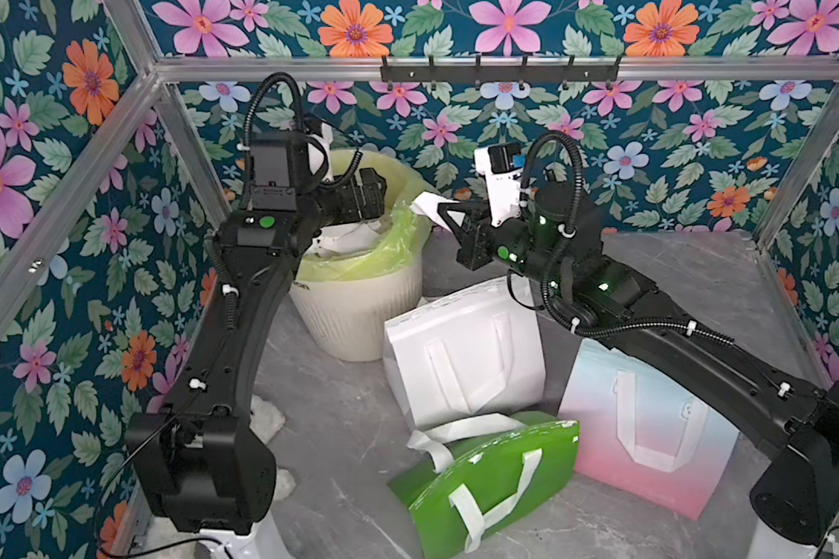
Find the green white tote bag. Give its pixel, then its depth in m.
(476, 477), 0.683 m
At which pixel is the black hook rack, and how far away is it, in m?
(388, 74), 0.935 m
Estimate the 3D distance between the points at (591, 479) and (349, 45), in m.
0.800
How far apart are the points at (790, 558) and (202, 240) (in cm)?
113.8
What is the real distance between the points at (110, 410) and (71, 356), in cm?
12.9
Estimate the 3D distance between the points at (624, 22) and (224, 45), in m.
0.662
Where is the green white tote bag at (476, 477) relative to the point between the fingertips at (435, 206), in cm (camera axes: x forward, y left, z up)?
-3.9, -5.2, -33.9
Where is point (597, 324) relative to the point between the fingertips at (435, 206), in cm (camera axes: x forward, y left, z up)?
-14.6, -17.6, -14.3
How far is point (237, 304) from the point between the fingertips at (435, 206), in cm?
29.1
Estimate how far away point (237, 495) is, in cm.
47.2
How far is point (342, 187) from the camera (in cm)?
72.4
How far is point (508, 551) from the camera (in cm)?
82.5
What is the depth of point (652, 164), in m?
1.132
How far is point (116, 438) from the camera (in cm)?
89.6
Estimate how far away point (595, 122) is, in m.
1.050
